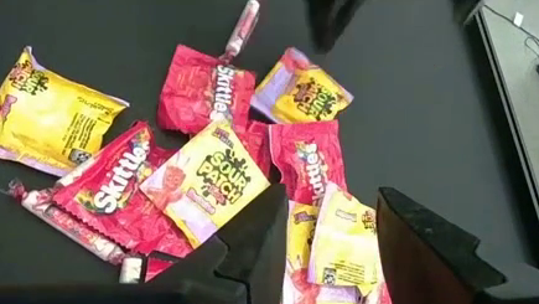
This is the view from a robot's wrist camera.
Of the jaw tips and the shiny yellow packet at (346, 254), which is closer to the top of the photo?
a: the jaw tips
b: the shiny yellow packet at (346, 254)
a
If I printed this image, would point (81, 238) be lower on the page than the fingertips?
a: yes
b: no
a
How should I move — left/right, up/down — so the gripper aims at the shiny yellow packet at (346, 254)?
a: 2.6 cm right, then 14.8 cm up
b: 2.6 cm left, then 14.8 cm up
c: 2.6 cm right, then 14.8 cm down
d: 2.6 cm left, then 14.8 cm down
c
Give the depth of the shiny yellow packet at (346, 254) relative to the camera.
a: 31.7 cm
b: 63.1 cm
a
